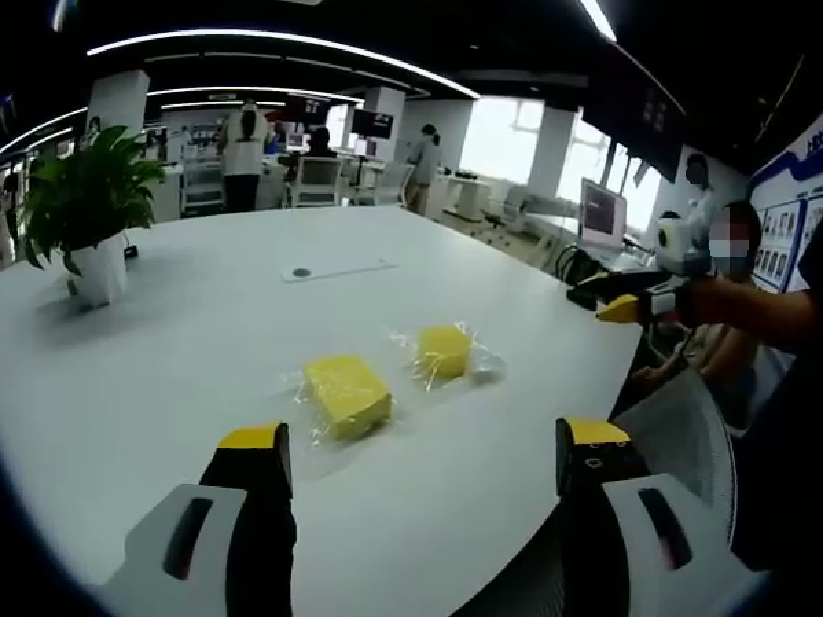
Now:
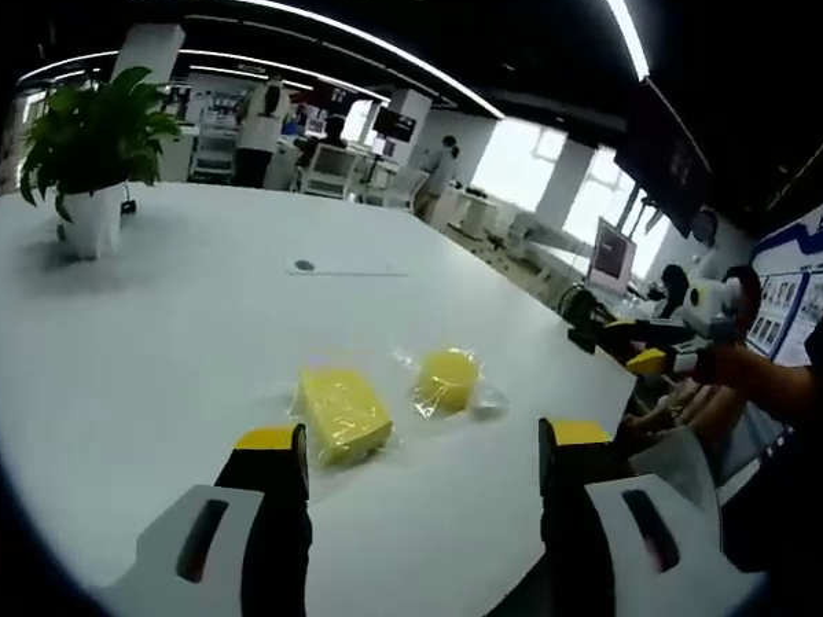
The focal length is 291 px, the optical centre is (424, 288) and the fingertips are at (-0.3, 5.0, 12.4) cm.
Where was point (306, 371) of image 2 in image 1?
[309, 362]
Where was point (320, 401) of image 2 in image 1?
[324, 384]
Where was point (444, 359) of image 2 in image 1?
[437, 334]
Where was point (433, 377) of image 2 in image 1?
[426, 352]
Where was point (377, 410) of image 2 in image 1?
[375, 386]
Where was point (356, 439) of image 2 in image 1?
[359, 412]
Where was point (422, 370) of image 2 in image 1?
[418, 346]
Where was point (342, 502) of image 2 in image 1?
[352, 472]
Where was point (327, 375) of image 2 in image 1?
[328, 362]
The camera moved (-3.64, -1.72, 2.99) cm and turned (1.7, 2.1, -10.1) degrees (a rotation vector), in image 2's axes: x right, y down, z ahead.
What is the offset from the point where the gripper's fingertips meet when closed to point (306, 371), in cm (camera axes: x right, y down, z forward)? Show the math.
In image 1: (309, 362)
Lens distortion: small
With the camera's turn undone = (309, 362) rotated by (-1.7, -2.1, 10.1) degrees = (283, 350)
Disparity in x = 283 − 306 = -23 px
Pixels from centre = 283 − 424 = -141 px
Depth = (focal length × move right − pixels from centre × move ahead) / disparity = (291 × (-3.64) − (-141) × 2.99) / (-23) = (-1059.24 − (-421.59)) / (-23) = -637.65 / (-23) = 27.7 cm
Right of the camera ≈ -12.2 cm
Down from the camera ≈ 8.7 cm
Offset = (right, down, depth) − fingertips = (-12.2, 8.7, 27.7) − (-0.3, 5.0, 12.4) = (-11.9, 3.7, 15.3) cm
Is that point where the fingertips would close? no
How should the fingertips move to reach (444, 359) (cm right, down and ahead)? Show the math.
In image 1: (437, 334)
Lens distortion: small
With the camera's turn undone = (437, 334) rotated by (-1.7, -2.1, 10.1) degrees = (417, 343)
Disparity in x = 417 − 444 = -27 px
Pixels from centre = 417 − 424 = -7 px
Depth = (focal length × move right − pixels from centre × move ahead) / disparity = (291 × (-3.64) − (-7) × 2.99) / (-27) = (-1059.24 − (-20.93)) / (-27) = -1038.31 / (-27) = 38.5 cm
Right of the camera ≈ 2.7 cm
Down from the camera ≈ 9.6 cm
Offset = (right, down, depth) − fingertips = (2.7, 9.6, 38.5) − (-0.3, 5.0, 12.4) = (3.0, 4.6, 26.1) cm
Is that point where the fingertips would close? no
